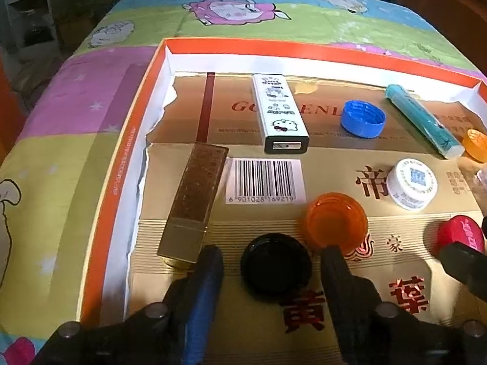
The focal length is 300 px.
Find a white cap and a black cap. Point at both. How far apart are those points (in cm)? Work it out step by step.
White cap: at (411, 183), depth ≈ 15.6 cm
Black cap: at (276, 265), depth ≈ 12.6 cm
Offset across the image ≈ 8.4 cm
Depth offset = 15.6 - 12.6 = 3.0 cm
Straight-line distance = sqrt(offset across the image^2 + depth offset^2) = sqrt(8.4^2 + 3.0^2) = 8.9 cm
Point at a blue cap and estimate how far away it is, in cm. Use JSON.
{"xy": [360, 126], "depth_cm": 18.6}
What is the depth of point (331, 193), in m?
0.145
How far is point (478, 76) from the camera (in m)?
0.341
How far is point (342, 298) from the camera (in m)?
0.088
